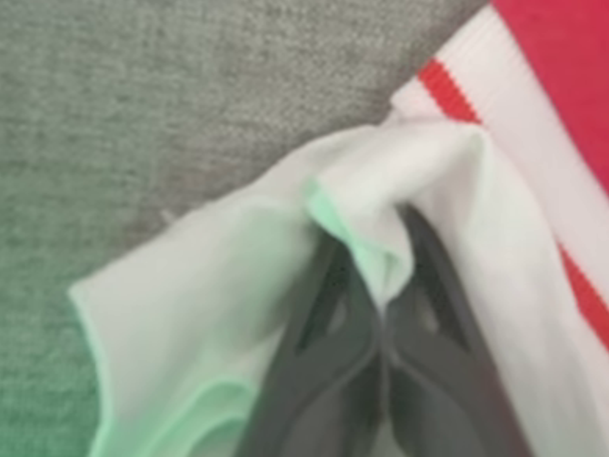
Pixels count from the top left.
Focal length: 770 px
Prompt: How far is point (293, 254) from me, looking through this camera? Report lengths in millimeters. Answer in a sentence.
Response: The camera sees point (293, 254) at a depth of 87 millimeters.

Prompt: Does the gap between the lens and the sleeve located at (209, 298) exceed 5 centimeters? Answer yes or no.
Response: yes

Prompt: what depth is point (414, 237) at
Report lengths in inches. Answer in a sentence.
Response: Point (414, 237) lies at roughly 3.4 inches from the camera.

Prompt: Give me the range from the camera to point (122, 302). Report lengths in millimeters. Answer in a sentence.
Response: From the viewpoint of this photo, point (122, 302) is 84 millimeters away.

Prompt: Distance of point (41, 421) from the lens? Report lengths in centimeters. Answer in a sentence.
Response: The distance between the lens and point (41, 421) is 9.1 centimeters.

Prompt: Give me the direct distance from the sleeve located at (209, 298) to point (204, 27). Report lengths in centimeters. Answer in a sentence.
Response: The Euclidean distance from the sleeve located at (209, 298) to point (204, 27) measures 3.3 centimeters.

